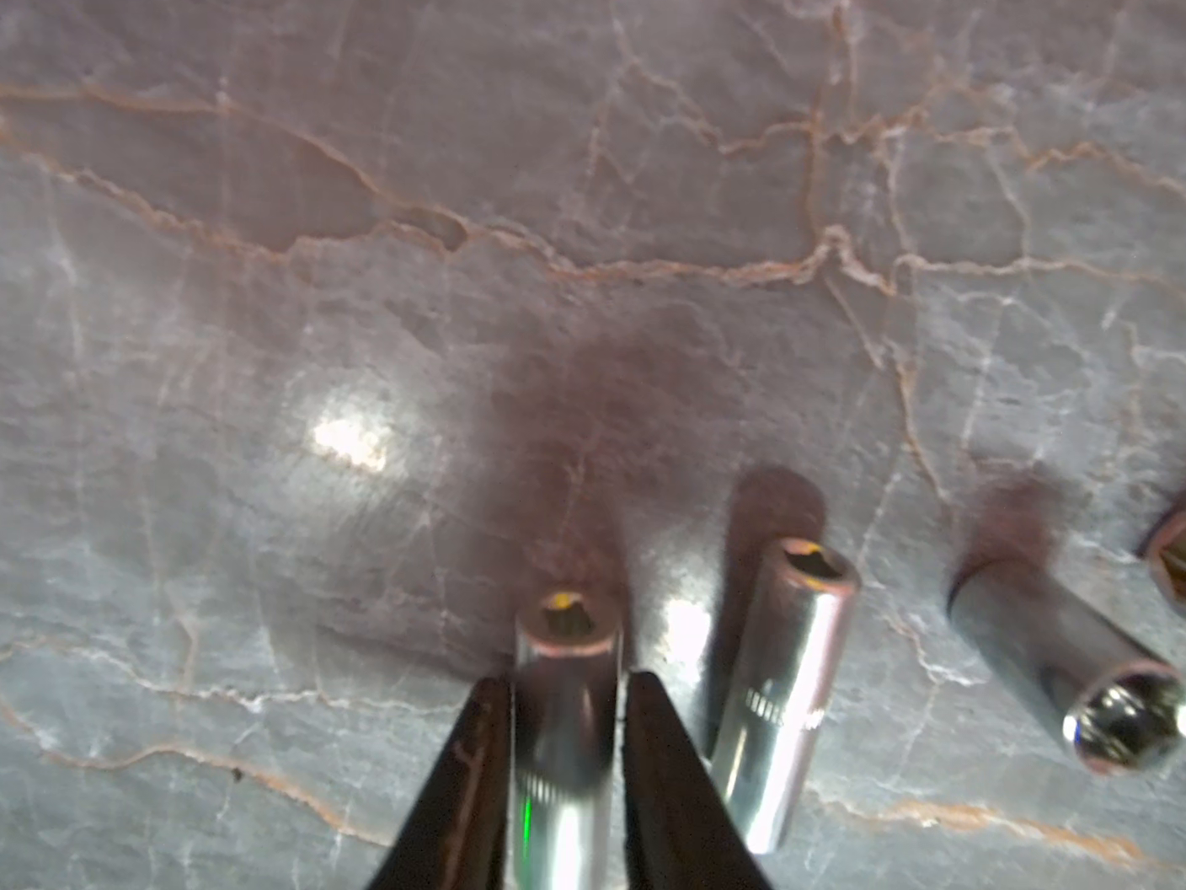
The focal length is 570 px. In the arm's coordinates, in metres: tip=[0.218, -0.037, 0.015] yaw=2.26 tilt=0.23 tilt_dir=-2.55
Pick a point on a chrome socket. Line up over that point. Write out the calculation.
Chrome socket: at (564, 720)
Going straight down, the gripper lands at: (567, 702)
Error right in the picture ≈ -0.001 m
Error up in the picture ≈ 0.005 m (measured in the arm's xy plane; from this camera angle, the point appears below the landing spot)
Picture right, in the arm's axes = (cos(yaw), sin(yaw)) = (cos(2.26), sin(2.26)) = (-0.636, 0.772)
Picture up, in the arm's axes = (-sin(yaw), cos(yaw)) = (-0.772, -0.636)
Move = error right · picture right + error up · picture up = -0.001 · (-0.636, 0.772) + 0.005 · (-0.772, -0.636) = (-0.003, -0.004) m
New position = tip + move = (0.218, -0.037) + (-0.003, -0.004) = (0.215, -0.041) m
Length of the move = √((-0.003)² + (-0.004)²) = 0.005 m
Already lined up (within 0.02 m)? 0.005 < 0.02, so yes
